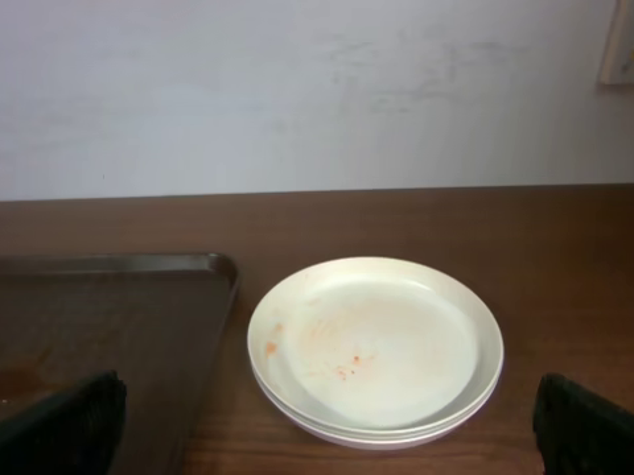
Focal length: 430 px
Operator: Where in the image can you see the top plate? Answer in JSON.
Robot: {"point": [373, 346]}
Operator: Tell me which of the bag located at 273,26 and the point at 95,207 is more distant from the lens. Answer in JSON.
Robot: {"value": null}
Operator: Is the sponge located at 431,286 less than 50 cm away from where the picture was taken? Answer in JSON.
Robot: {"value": null}
